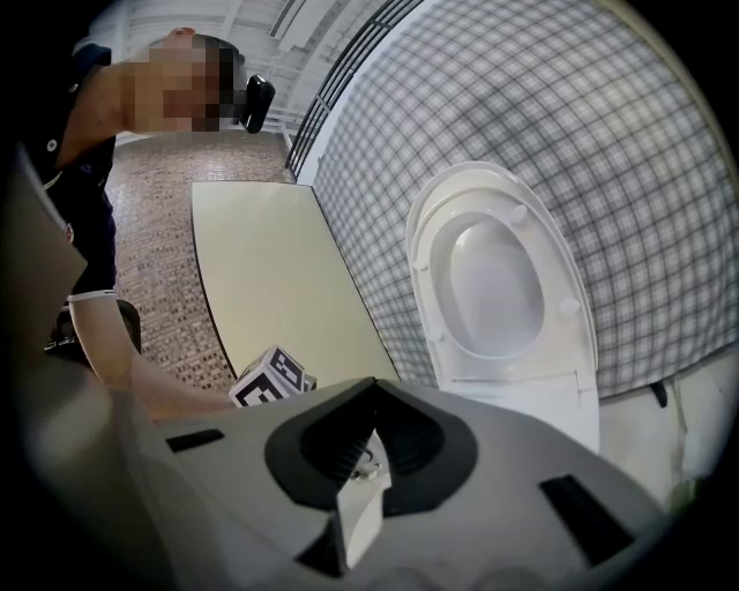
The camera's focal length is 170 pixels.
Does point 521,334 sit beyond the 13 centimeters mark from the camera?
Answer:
yes
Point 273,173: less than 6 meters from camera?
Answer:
yes
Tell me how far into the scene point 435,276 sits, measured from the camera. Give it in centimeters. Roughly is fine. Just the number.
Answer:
41
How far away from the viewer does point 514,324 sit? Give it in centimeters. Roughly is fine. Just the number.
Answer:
32
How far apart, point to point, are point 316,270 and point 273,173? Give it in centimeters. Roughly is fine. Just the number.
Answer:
324
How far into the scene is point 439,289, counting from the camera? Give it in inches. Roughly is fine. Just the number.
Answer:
16
